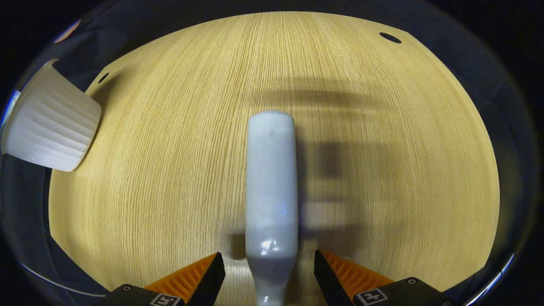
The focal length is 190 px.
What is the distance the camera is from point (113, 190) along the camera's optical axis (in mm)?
171

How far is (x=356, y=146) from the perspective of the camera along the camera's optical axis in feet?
0.53

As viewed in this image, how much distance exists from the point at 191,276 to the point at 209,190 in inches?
3.63

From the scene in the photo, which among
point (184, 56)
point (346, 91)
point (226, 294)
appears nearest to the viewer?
point (226, 294)

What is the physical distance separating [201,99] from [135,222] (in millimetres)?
185

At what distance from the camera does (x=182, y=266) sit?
0.427 feet

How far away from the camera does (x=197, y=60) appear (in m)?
0.24

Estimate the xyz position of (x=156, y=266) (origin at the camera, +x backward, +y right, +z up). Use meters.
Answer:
(-0.129, -0.126, -0.135)

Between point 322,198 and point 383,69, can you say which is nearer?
point 322,198

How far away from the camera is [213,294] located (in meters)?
0.09

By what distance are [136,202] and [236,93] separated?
186 mm

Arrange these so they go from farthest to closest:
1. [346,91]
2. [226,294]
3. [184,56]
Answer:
[184,56], [346,91], [226,294]

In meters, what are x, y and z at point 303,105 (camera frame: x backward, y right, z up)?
(-0.184, 0.033, 0.057)

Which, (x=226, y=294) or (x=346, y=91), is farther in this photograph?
(x=346, y=91)

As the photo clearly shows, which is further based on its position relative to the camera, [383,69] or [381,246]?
[383,69]

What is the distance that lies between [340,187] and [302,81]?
5.55 inches

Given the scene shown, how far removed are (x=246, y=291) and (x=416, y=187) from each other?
200mm

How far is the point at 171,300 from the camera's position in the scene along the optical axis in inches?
1.89

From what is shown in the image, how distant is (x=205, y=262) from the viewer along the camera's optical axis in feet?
0.33

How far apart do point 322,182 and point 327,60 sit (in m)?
0.19

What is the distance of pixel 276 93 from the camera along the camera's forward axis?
7.62 inches

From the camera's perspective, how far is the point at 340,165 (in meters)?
0.16

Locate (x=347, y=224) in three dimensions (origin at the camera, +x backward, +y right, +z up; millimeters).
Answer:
(-136, 67, -67)
